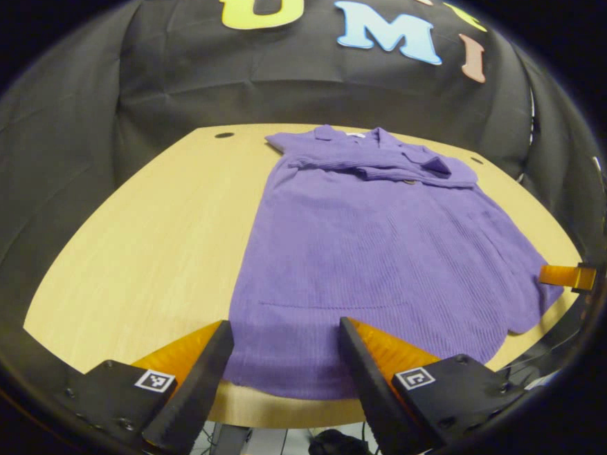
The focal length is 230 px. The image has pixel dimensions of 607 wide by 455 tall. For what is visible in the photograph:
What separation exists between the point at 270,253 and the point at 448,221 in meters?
0.262

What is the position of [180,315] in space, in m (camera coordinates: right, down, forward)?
(-0.106, 0.088, 0.158)

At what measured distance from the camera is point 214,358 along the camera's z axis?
9.4 cm

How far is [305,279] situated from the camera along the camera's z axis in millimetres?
199

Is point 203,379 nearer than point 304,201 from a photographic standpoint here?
Yes

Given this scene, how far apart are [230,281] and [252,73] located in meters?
0.767

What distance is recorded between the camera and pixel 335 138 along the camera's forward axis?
1.739ft

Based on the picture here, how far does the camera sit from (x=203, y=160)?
1.392 ft

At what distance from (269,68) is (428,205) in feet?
2.265

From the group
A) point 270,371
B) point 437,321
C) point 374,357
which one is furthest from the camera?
point 437,321

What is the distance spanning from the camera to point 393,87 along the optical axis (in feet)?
1.857

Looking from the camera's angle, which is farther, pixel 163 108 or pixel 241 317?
pixel 163 108

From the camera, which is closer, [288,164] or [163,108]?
[288,164]

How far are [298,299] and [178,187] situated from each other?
0.303 meters

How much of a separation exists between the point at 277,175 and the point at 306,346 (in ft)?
0.940

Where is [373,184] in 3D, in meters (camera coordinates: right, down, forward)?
(0.117, -0.082, 0.351)

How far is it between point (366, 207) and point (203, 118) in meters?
0.761

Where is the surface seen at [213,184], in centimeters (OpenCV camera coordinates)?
(-14.8, -8.3, 34.0)

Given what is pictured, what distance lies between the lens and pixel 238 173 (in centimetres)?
37.4

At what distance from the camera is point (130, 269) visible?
190 millimetres

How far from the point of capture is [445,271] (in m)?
0.209

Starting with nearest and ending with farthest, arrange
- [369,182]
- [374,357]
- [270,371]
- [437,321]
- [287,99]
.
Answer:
[374,357]
[270,371]
[437,321]
[369,182]
[287,99]

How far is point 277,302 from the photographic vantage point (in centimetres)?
17.5
